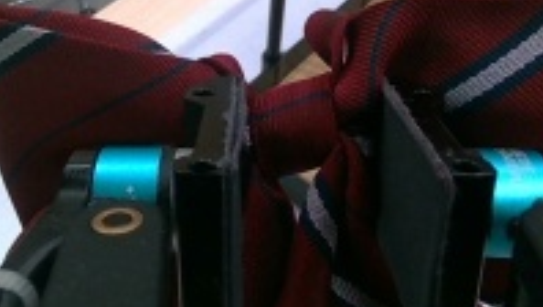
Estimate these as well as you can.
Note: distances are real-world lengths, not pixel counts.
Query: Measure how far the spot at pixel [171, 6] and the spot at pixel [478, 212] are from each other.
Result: ~379 mm
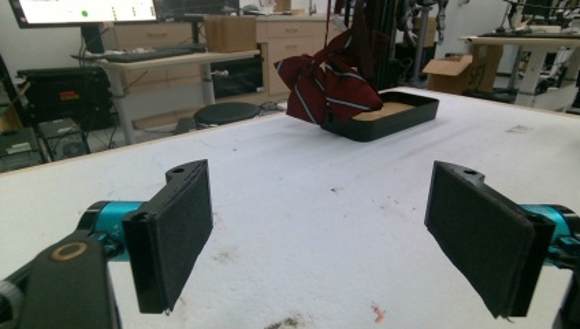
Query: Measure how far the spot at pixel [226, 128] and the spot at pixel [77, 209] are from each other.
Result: ~237 mm
